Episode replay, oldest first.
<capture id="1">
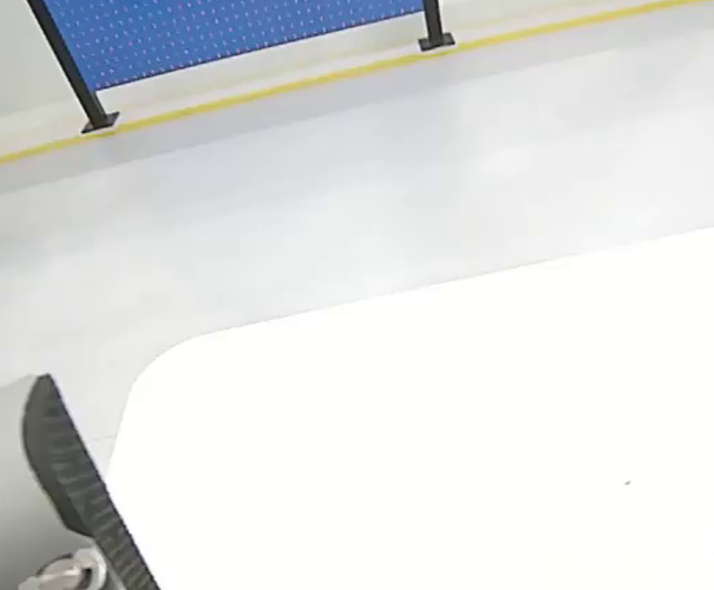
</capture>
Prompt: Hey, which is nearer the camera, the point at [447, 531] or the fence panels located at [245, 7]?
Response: the point at [447, 531]

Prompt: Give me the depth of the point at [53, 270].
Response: 218.0 centimetres

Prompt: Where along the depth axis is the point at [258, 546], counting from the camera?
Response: 32.3 centimetres

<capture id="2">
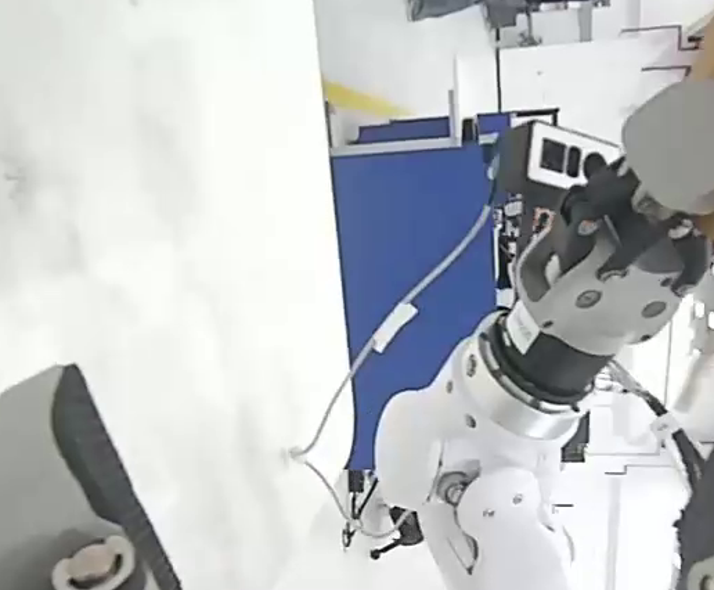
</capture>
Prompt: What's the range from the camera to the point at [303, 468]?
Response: 52.2 centimetres

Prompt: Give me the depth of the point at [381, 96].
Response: 396.9 centimetres

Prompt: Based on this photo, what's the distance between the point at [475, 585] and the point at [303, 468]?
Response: 19.2 centimetres

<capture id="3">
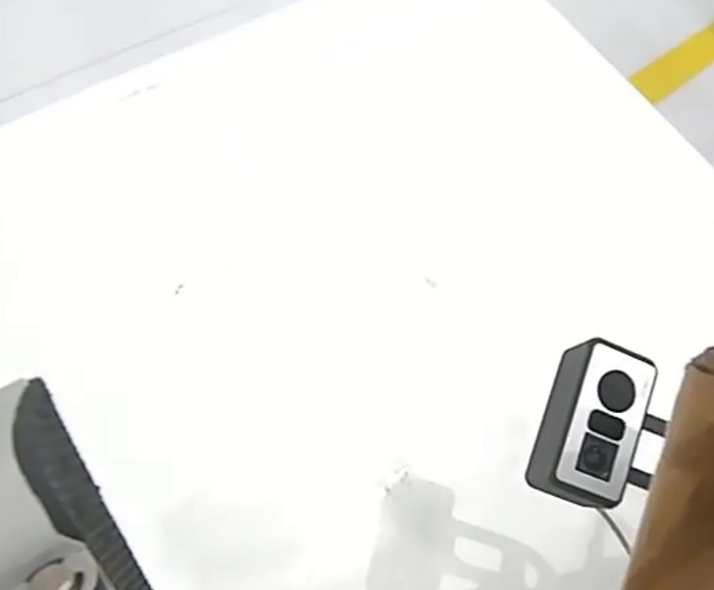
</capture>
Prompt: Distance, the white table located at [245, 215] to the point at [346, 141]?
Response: 9.8 centimetres

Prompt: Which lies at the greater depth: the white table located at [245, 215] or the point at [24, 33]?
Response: the point at [24, 33]

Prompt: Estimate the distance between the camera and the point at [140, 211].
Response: 42.3 centimetres

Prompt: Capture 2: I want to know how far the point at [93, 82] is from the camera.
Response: 30.6 centimetres

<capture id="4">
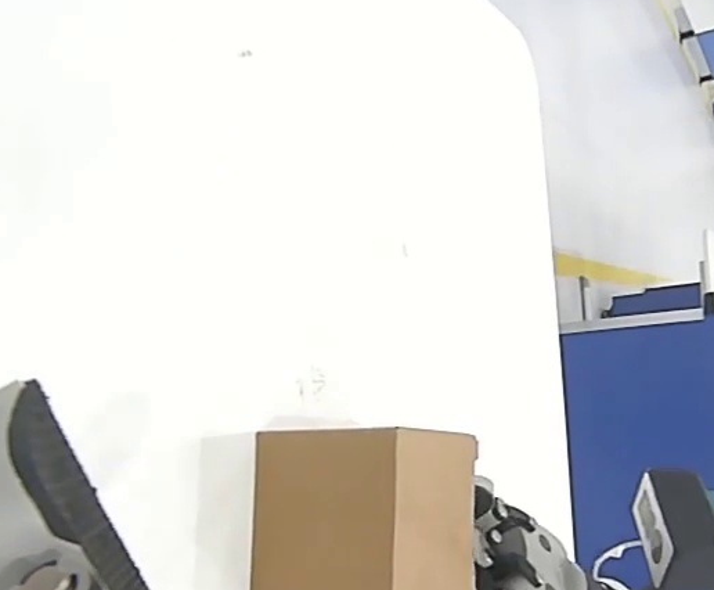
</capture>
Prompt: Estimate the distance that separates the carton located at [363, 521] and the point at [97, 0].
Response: 23.3 centimetres

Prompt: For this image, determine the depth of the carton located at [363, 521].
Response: 27.3 centimetres

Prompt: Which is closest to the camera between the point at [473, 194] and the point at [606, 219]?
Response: the point at [473, 194]

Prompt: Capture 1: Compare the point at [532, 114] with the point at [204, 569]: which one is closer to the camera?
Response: the point at [204, 569]

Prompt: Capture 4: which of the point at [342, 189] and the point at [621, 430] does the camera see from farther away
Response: the point at [621, 430]

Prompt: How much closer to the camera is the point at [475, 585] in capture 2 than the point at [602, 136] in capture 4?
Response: 318.9 centimetres

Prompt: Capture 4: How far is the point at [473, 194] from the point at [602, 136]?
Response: 332.1 centimetres

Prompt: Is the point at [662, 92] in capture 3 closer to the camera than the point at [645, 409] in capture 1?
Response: no

